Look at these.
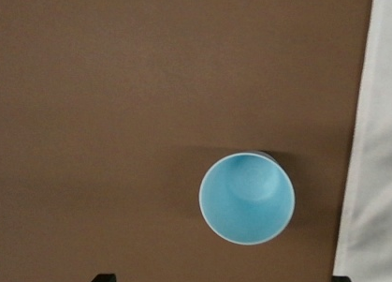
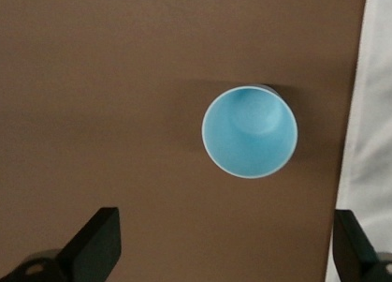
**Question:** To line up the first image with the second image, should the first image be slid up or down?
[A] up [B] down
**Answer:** [A]

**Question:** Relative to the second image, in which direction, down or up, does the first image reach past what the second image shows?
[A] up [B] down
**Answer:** [A]

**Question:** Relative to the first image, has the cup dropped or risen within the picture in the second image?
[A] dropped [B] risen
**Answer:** [B]

